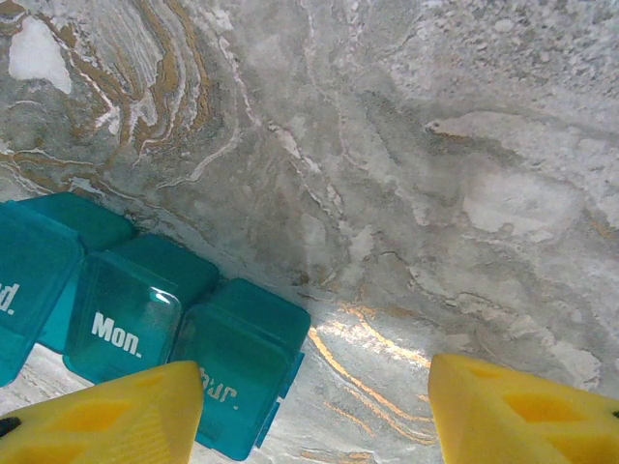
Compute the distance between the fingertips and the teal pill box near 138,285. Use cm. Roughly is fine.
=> 5 cm
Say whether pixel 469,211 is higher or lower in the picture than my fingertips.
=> higher
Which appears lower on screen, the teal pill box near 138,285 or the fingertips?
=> the fingertips
